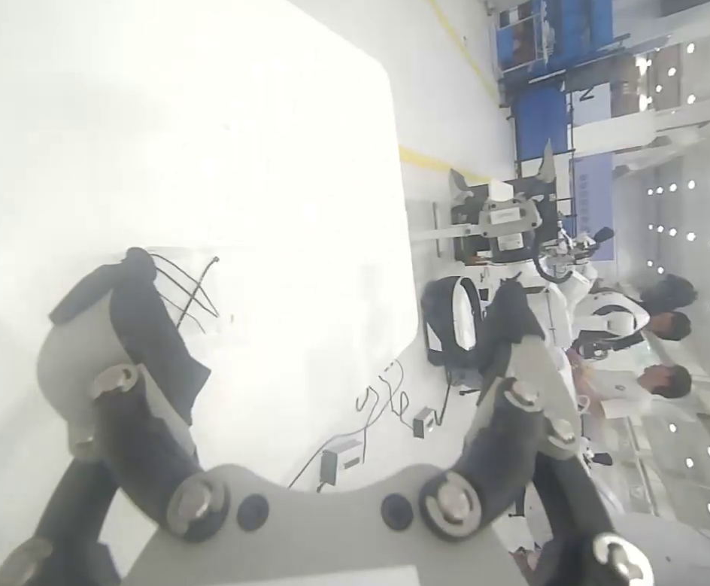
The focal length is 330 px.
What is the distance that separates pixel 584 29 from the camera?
4.73 metres

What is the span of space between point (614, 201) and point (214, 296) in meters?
7.74

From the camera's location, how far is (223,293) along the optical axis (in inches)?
13.50

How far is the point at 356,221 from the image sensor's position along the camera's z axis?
1.906ft

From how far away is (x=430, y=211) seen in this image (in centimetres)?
290.0

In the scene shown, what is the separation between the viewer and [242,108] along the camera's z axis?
36.7 cm

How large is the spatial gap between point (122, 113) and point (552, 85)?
22.679 feet

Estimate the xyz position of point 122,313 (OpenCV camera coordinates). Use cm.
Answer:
(-6.5, 0.5, 8.9)

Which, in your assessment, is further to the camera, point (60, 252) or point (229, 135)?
point (229, 135)

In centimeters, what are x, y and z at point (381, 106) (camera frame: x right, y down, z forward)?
(5.1, -37.9, 66.0)

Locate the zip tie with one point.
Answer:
[194,289]

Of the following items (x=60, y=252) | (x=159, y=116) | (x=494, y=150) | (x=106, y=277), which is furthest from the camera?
(x=494, y=150)

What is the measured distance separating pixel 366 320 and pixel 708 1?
20.745 feet

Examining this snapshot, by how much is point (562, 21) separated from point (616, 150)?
2.32 meters

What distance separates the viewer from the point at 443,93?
10.661ft

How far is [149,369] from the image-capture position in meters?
0.08

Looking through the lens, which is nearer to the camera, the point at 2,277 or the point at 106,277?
the point at 106,277

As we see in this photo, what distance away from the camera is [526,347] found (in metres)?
0.10
